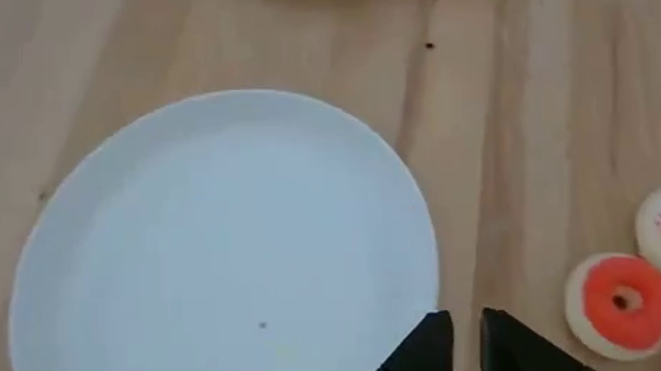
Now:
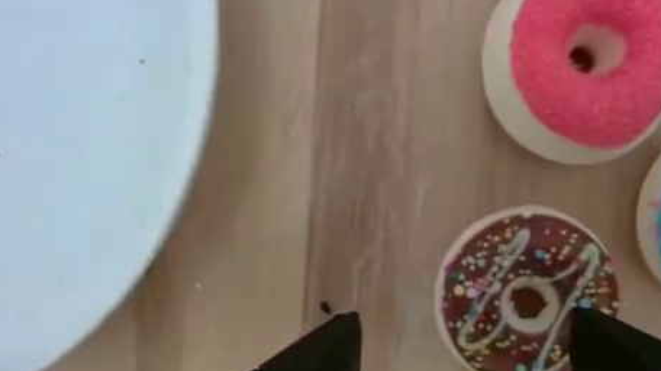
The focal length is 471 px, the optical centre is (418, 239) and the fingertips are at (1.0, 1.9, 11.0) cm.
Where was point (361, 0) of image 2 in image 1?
[494, 272]
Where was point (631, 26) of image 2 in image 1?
[643, 288]
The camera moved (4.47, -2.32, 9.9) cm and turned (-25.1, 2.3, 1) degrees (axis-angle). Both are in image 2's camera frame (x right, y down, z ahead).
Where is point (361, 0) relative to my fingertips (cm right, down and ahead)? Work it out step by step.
Match in image 1: (494, 272)
Lens distortion: small
Corrected for the turn = (494, 272) rotated by (25.1, -2.3, -1) degrees = (478, 56)
Shift in x = 478 - 361 = 117 px
Pixels from centre = 478 - 418 = 60 px
Depth = (focal length × move right - pixels from centre × move ahead) / shift = (471 × 4.47 - 60 × 9.9) / 117 = (2105.37 - 594) / 117 = 1511.37 / 117 = 12.9 cm
Right of the camera = (x - centre x) × depth / focal length = (361 - 418) × 12.9 / 471 = -1.6 cm
Down from the camera = (y - centre y) × depth / focal length = (0 - 239) × 12.9 / 471 = -6.5 cm
Offset = (right, down, depth) - fingertips = (-1.6, -6.5, 12.9) - (1.0, 1.9, 11.0) = (-2.6, -8.4, 1.9) cm
Would closing now pinch that exact spot? no
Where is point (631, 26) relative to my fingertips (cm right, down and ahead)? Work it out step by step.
Match in image 1: (643, 288)
Lens distortion: too large to triangulate
Depth by eye ≈ 11.2 cm
Right of the camera = (x - centre x) × depth / focal length = (631 - 418) × 11.2 / 471 = 5.1 cm
Down from the camera = (y - centre y) × depth / focal length = (26 - 239) × 11.2 / 471 = -5.1 cm
Offset = (right, down, depth) - fingertips = (5.1, -5.1, 11.2) - (1.0, 1.9, 11.0) = (4.1, -7.0, 0.2) cm
Would closing now pinch that exact spot? no
